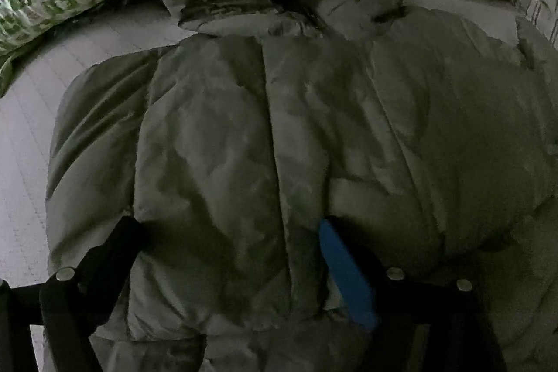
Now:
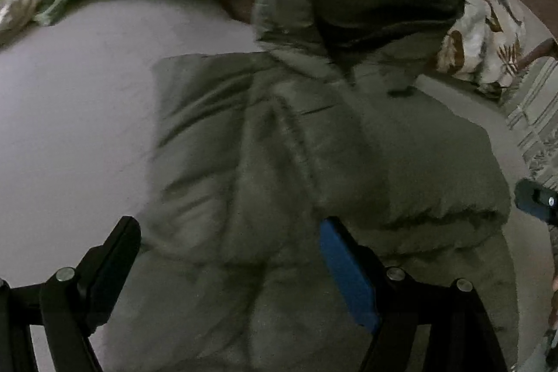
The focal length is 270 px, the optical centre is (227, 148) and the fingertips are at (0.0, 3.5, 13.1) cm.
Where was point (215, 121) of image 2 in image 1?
[97, 147]
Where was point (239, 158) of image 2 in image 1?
[133, 190]
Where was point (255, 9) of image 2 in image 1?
out of view
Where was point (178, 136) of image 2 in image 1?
[60, 183]
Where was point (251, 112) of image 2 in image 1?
[149, 114]
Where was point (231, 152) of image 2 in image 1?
[119, 186]
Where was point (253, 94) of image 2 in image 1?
[153, 89]
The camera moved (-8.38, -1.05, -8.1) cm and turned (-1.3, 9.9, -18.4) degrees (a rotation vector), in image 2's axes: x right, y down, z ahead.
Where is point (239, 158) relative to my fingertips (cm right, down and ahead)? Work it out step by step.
In image 1: (133, 190)
Lens distortion: small
With the camera's turn undone = (133, 190) rotated by (1.3, -9.9, 18.4) degrees = (69, 145)
Parallax in x = 69 - 239 = -170 px
Pixels from centre = 69 - 227 = -158 px
Depth = (focal length * move right - pixels from centre * move ahead) / parallax = (270 * (-8.38) - (-158) * (-8.1)) / (-170) = (-2262.6 - 1279.8) / (-170) = -3542.4 / (-170) = 20.8 cm
Right of the camera = (x - centre x) * depth / focal length = (239 - 227) * 20.8 / 270 = 0.9 cm
Down from the camera = (y - centre y) * depth / focal length = (158 - 148) * 20.8 / 270 = 0.8 cm
Offset = (right, down, depth) - fingertips = (0.9, 0.8, 20.8) - (0.0, 3.5, 13.1) = (0.9, -2.7, 7.7) cm
Would closing now pinch that exact spot? no
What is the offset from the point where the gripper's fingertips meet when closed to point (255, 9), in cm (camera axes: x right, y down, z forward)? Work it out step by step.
In image 1: out of view, so can't triangulate
Depth by eye ~ 29.1 cm
Right of the camera ~ 3.4 cm
Down from the camera ~ -16.7 cm
Offset = (right, down, depth) - fingertips = (3.4, -16.7, 29.1) - (0.0, 3.5, 13.1) = (3.4, -20.2, 16.0) cm
Would closing now pinch that exact spot? no
